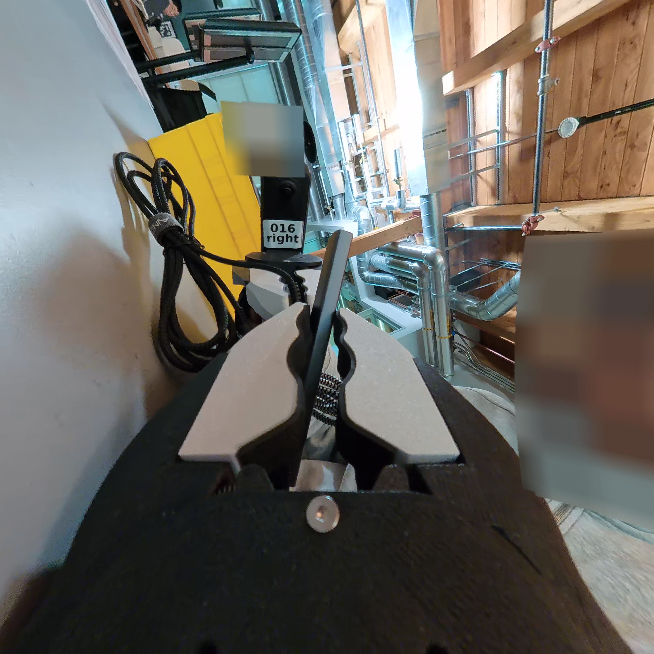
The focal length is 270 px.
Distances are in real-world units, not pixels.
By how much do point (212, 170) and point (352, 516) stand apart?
16.61 inches

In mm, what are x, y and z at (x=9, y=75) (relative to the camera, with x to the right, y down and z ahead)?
(-125, -99, 108)

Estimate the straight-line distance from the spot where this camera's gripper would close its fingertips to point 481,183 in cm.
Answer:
371.7

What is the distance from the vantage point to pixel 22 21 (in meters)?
0.138

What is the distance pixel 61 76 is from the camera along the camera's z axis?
0.158 m

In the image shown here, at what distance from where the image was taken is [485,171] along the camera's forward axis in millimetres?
2944

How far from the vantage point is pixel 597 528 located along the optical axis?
28.2 cm

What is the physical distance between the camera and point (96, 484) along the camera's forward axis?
0.072m

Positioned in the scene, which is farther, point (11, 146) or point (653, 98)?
point (653, 98)

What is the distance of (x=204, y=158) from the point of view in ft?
1.162

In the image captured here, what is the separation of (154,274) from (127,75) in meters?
0.438

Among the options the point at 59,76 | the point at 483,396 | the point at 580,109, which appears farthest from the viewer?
the point at 580,109

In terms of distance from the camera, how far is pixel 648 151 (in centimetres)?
181.4

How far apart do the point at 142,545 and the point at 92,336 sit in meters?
0.076

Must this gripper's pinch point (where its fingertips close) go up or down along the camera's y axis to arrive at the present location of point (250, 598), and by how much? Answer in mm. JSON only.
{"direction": "down", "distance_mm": 50}

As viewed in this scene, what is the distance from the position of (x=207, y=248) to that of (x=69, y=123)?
0.257m

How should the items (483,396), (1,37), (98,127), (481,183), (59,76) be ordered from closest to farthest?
(1,37) → (59,76) → (98,127) → (483,396) → (481,183)

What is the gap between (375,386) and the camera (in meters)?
0.082

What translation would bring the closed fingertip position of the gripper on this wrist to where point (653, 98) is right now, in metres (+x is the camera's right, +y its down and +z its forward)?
(2.037, -1.416, 1.568)

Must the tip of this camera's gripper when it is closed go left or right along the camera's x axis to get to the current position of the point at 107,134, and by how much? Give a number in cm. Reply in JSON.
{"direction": "left", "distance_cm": 15.8}

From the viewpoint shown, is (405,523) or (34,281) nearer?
(405,523)

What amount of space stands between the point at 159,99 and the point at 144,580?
12.559ft

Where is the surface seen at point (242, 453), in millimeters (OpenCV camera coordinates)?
(-20, 30, 64)

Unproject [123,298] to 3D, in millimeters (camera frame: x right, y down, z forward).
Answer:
(-93, -13, 125)

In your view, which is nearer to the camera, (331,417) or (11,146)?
(11,146)

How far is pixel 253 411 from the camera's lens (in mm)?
74

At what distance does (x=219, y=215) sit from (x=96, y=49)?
18.0 cm
